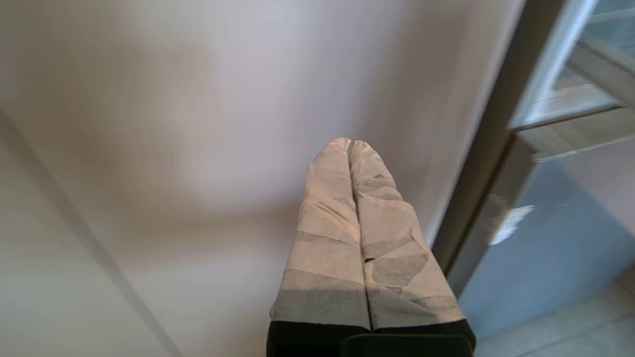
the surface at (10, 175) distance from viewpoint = 35 centimeters
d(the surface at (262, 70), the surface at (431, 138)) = 27 centimeters
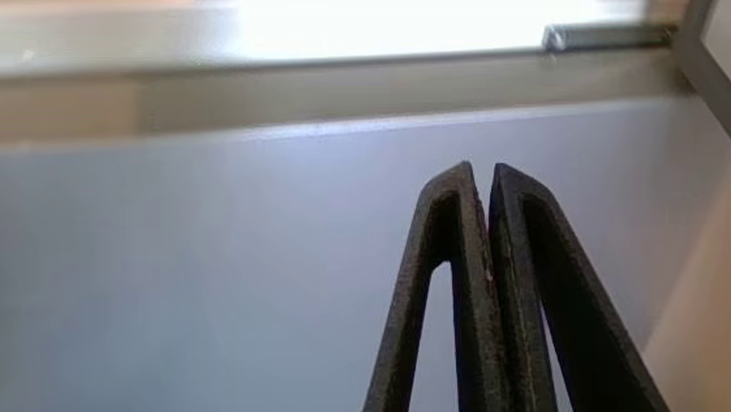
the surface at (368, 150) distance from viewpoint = 55 centimeters
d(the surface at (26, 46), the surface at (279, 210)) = 19 centimeters
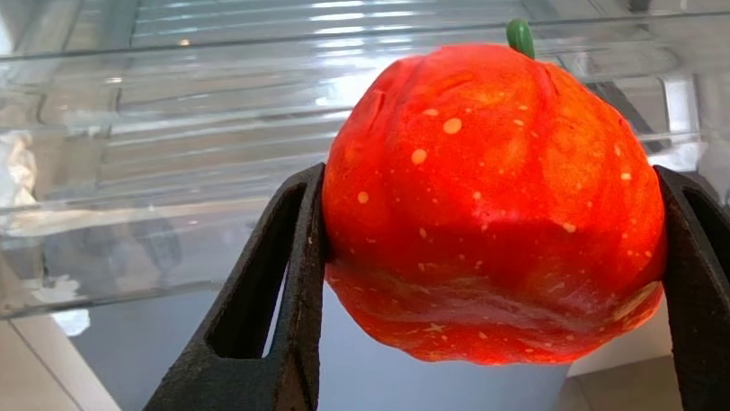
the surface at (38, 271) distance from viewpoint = 35 centimeters
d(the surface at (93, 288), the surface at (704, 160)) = 42 centimeters
